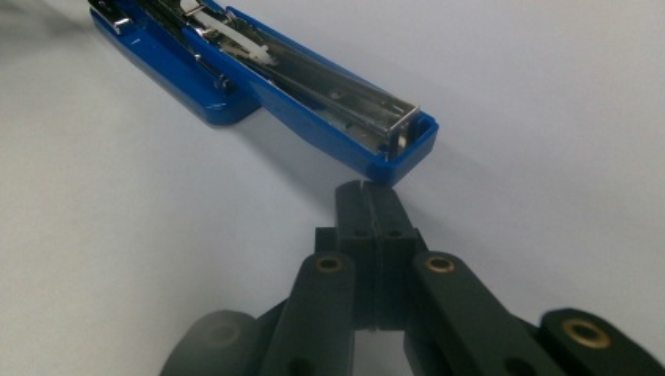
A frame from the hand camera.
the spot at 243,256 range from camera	12.1 centimetres
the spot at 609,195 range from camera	13.1 centimetres
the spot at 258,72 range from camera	12.8 centimetres
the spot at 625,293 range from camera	11.1 centimetres
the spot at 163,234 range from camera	12.6 centimetres
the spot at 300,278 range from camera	6.6 centimetres
